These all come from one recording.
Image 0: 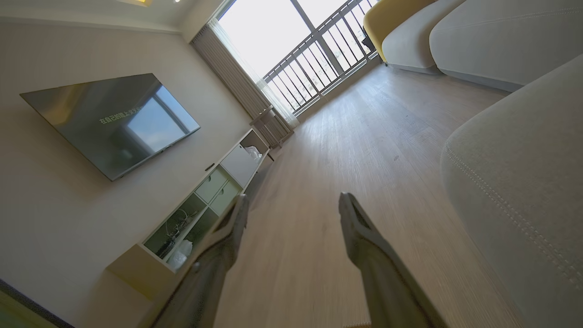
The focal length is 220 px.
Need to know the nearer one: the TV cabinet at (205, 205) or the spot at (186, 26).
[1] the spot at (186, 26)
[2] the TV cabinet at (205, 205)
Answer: [2] the TV cabinet at (205, 205)
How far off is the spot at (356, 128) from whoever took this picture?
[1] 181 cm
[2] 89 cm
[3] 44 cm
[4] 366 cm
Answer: [1] 181 cm
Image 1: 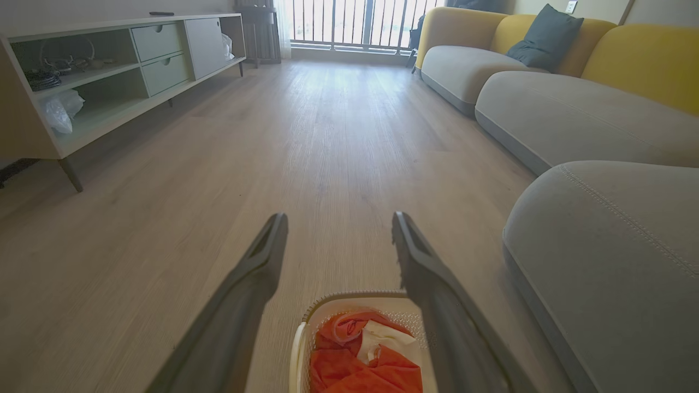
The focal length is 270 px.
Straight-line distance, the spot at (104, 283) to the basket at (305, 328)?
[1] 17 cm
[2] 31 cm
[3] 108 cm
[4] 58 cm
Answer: [4] 58 cm
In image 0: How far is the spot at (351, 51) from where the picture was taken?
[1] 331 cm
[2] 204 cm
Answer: [1] 331 cm
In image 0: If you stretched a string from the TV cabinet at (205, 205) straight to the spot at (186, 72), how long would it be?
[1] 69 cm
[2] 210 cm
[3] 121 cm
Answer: [2] 210 cm
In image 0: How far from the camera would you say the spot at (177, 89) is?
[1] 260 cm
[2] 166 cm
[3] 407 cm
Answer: [1] 260 cm
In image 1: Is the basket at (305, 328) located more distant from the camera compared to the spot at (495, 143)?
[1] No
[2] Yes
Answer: [1] No
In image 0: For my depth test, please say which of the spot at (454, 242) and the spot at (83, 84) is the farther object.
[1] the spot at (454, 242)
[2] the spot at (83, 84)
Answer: [2] the spot at (83, 84)
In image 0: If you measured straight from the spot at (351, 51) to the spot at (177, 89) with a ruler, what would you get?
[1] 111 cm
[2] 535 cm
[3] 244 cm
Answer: [3] 244 cm
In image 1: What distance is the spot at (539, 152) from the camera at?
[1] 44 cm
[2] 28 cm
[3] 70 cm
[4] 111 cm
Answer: [4] 111 cm
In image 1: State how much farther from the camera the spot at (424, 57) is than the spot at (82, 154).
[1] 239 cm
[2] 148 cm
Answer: [2] 148 cm
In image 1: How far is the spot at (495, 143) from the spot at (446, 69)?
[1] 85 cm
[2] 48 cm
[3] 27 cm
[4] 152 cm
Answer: [1] 85 cm
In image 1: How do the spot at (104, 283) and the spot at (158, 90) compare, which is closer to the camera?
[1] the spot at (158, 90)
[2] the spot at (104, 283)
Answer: [2] the spot at (104, 283)
